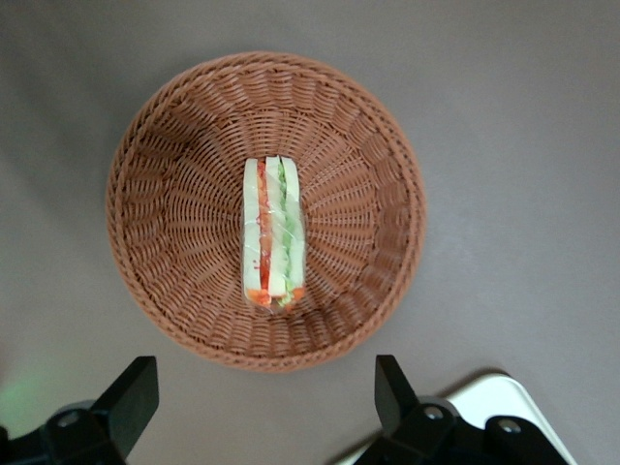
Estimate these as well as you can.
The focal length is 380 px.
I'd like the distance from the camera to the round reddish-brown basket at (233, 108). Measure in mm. 362 mm
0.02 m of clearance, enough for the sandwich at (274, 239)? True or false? false
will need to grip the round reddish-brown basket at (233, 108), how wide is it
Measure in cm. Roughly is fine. 29 cm
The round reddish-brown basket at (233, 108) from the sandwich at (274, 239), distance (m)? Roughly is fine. 0.15 m
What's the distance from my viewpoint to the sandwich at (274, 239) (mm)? 298 mm
